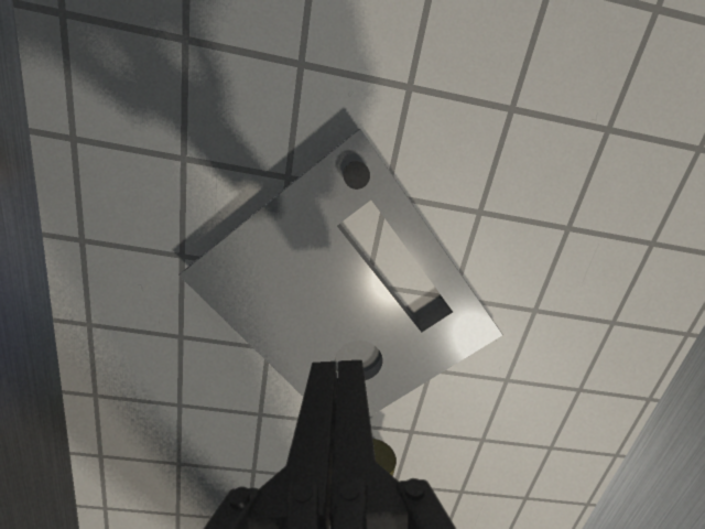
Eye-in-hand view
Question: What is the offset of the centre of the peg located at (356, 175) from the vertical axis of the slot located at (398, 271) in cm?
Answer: 6.2 cm

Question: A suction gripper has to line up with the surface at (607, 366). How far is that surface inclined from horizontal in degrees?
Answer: 0 degrees

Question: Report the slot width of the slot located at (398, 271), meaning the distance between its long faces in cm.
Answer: 2.4 cm

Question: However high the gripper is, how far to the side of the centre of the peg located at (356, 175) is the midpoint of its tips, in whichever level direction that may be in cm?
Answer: 7.1 cm

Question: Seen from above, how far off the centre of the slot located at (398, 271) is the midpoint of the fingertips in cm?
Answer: 3.8 cm

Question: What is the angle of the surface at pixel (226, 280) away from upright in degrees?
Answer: 90 degrees

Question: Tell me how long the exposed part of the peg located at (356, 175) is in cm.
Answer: 0.8 cm

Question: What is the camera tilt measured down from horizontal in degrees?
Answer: 70 degrees

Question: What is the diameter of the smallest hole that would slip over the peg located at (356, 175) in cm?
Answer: 1.4 cm

